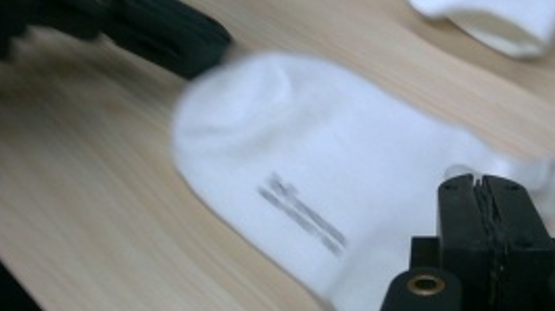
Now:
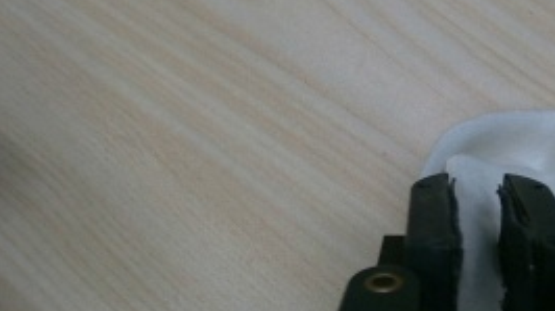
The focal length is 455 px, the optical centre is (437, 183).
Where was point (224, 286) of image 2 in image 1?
[325, 10]
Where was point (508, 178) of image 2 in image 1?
on the gripper
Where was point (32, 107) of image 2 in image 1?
out of view
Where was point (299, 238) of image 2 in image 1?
out of view
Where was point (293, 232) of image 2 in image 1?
out of view
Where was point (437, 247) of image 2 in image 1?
on the gripper
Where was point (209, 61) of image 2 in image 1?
out of view
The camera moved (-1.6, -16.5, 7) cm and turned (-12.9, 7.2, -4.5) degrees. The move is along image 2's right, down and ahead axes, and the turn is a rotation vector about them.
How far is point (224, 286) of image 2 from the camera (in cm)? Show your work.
Same point in image 1: (325, 10)
Lens distortion: small
With the camera's turn undone = (325, 10) rotated by (12.9, -7.2, 4.5) degrees = (264, -144)
Parallax in y = -144 − 286 = -430 px
Pixels from centre = -144 − 183 = -327 px
Depth = (focal length × move down − pixels from centre × move ahead) ÷ parallax = (455 × (-16.5) − (-327) × 7) ÷ (-430) = (-7507.5 − (-2289)) ÷ (-430) = -5218.5 ÷ (-430) = 12.1 cm
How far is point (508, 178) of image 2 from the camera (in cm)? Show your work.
Same point in image 1: it moves with the camera, so can't triangulate
Estimated depth ≈ 9.5 cm
